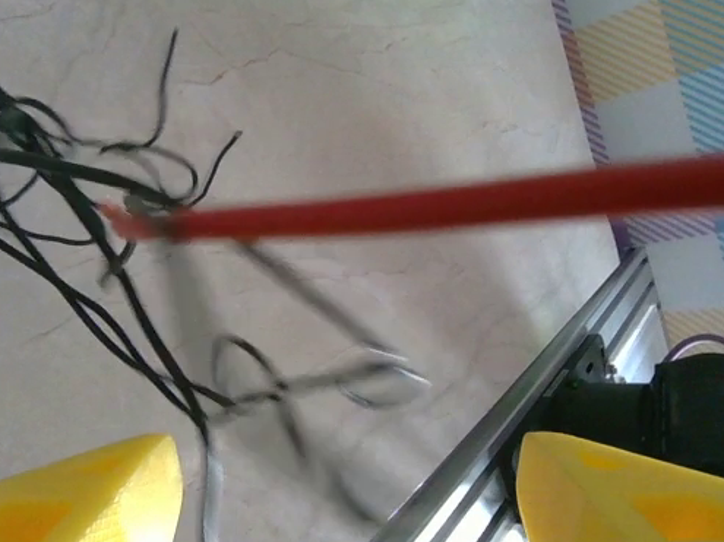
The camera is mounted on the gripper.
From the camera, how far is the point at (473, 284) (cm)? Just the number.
38.9
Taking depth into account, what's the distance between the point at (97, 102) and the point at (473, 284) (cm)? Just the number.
26.0
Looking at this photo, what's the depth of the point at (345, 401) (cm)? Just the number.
28.9
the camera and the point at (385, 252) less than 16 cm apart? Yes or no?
no
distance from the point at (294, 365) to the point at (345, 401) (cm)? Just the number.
3.8
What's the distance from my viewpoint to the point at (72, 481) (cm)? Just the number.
7.5
